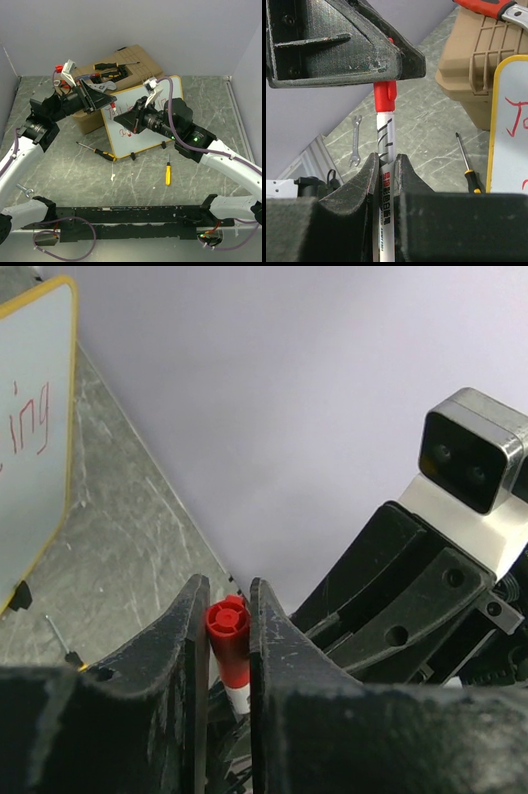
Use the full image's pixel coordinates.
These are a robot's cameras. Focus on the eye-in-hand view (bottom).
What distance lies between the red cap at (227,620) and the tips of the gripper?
30 mm
